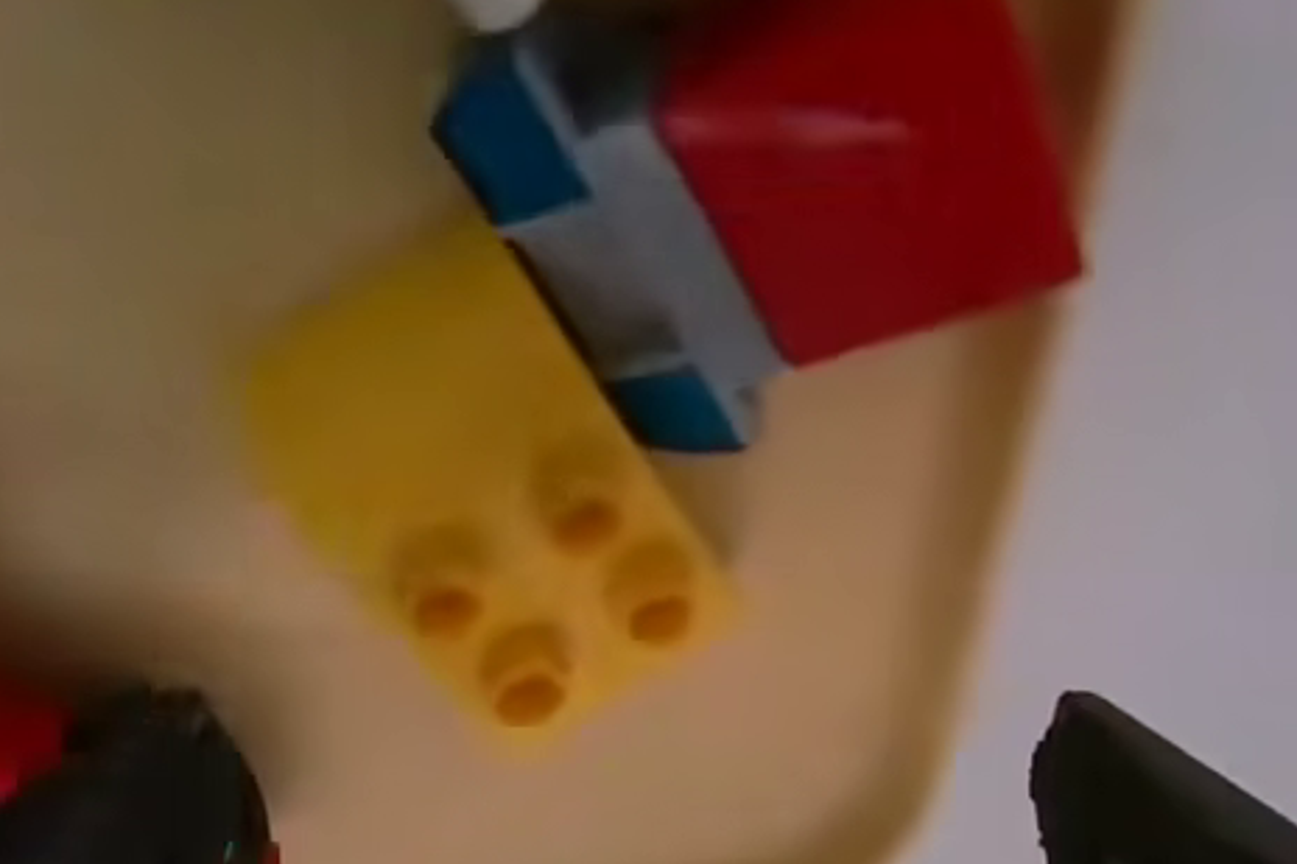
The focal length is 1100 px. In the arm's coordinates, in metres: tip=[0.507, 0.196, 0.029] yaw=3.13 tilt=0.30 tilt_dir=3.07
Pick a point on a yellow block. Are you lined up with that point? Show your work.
Yellow block: at (440, 440)
Spot straight below the gripper: (563, 597)
Offset right in the picture ≈ -0.011 m
Offset up in the picture ≈ 0.018 m
Picture right, in the arm's axes = (cos(yaw), sin(yaw)) = (cos(3.13), sin(3.13)) = (-1.000, 0.012)
Picture up, in the arm's axes = (-sin(yaw), cos(yaw)) = (-0.012, -1.000)
Move = offset right × picture right + offset up × picture up = -0.011 × (-1.000, 0.012) + 0.018 × (-0.012, -1.000) = (0.011, -0.018) m
Target = tip + move = (0.507, 0.196) + (0.011, -0.018) = (0.518, 0.178) m
Distance to move = √(0.011² + (-0.018)²) = 0.021 m
Lined up (within 0.02 m)? 0.021 ≥ 0.02, so no
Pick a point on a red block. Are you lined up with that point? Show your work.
Red block: at (856, 132)
Spot straight below the gripper: (563, 597)
Offset right in the picture ≈ 0.025 m
Offset up in the picture ≈ 0.048 m
Picture right, in the arm's axes = (cos(yaw), sin(yaw)) = (cos(3.13), sin(3.13)) = (-1.000, 0.012)
Picture up, in the arm's axes = (-sin(yaw), cos(yaw)) = (-0.012, -1.000)
Move = offset right × picture right + offset up × picture up = 0.025 × (-1.000, 0.012) + 0.048 × (-0.012, -1.000) = (-0.026, -0.048) m
Target = tip + move = (0.507, 0.196) + (-0.026, -0.048) = (0.481, 0.148) m
Distance to move = √((-0.026)² + (-0.048)²) = 0.055 m
Lined up (within 0.02 m)? 0.055 ≥ 0.02, so no
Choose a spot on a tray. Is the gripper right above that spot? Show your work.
Tray: at (43, 155)
Spot straight below the gripper: (563, 597)
Offset right in the picture ≈ -0.043 m
Offset up in the picture ≈ 0.046 m
Picture right, in the arm's axes = (cos(yaw), sin(yaw)) = (cos(3.13), sin(3.13)) = (-1.000, 0.012)
Picture up, in the arm's axes = (-sin(yaw), cos(yaw)) = (-0.012, -1.000)
Move = offset right × picture right + offset up × picture up = -0.043 × (-1.000, 0.012) + 0.046 × (-0.012, -1.000) = (0.042, -0.047) m
Target = tip + move = (0.507, 0.196) + (0.042, -0.047) = (0.549, 0.149) m
Distance to move = √(0.042² + (-0.047)²) = 0.063 m
Lined up (within 0.02 m)? 0.063 ≥ 0.02, so no
